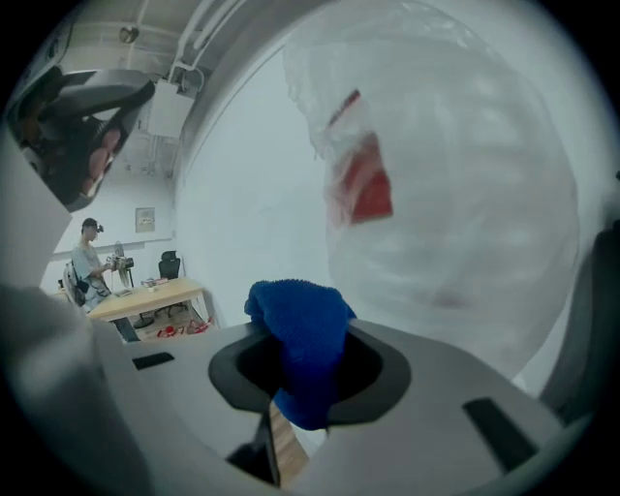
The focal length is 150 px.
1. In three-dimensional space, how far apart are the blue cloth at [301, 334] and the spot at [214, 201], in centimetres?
104.4 centimetres
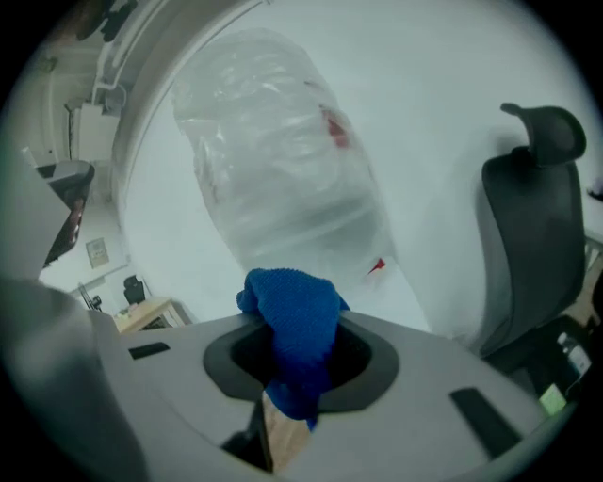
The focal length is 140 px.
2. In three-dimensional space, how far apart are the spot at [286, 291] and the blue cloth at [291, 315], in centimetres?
1.4 centimetres
